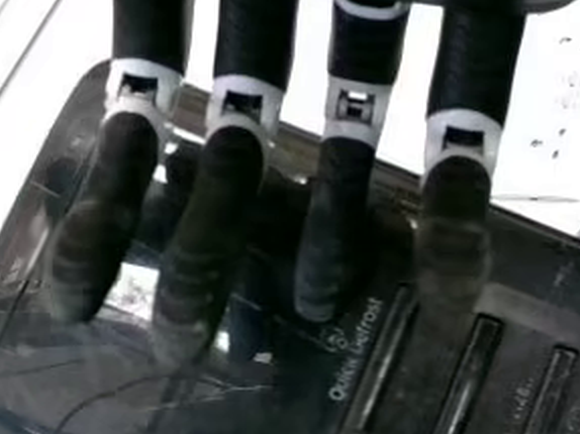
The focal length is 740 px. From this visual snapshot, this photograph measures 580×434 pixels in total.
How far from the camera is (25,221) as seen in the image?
170 mm

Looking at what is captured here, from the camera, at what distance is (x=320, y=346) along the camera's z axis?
15.4 centimetres

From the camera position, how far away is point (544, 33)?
0.576m

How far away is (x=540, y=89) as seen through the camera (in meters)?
0.567

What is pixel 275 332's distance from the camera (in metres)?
0.156

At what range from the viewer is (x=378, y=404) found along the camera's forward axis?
5.88 inches

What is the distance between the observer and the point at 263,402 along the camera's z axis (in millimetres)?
153

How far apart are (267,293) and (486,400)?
0.051m

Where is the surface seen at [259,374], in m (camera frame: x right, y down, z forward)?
(-0.006, 0.033, 0.154)

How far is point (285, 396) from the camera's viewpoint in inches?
6.00

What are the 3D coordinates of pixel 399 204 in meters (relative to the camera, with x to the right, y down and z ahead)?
(0.024, -0.002, 0.160)

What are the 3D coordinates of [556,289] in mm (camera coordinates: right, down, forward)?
(56, 16, 150)

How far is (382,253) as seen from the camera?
156 millimetres

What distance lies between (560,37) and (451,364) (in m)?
0.495

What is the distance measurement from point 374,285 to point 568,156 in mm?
447

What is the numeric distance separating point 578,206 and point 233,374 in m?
0.451
